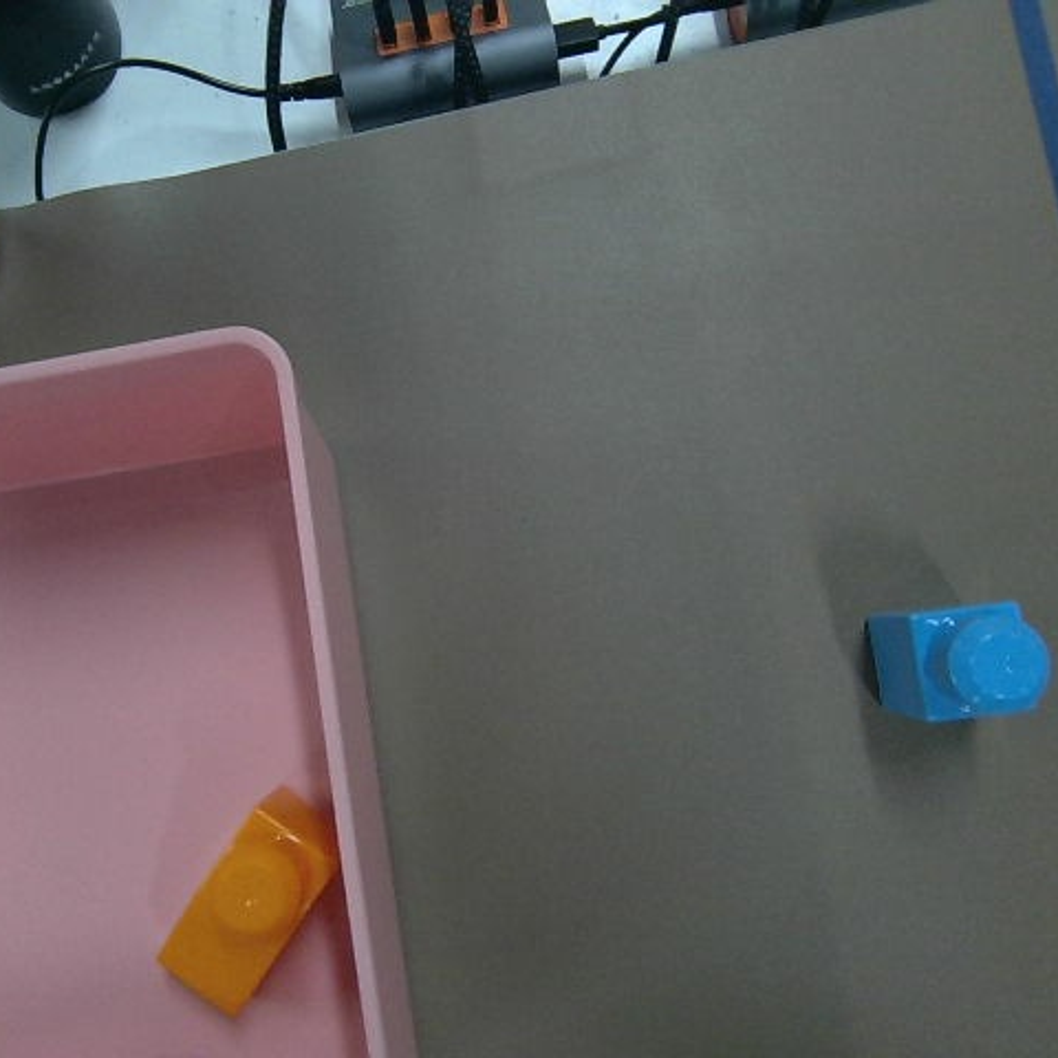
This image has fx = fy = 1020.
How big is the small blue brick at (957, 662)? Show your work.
Actual size ≈ 5.3 cm
Endpoints: (878, 670), (1047, 655)
Size in the image = √((1047 - 878)² + (670 - 655)²) = 170 px
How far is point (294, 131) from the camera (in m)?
0.48
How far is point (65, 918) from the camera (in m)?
0.34
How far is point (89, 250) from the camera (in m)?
0.37
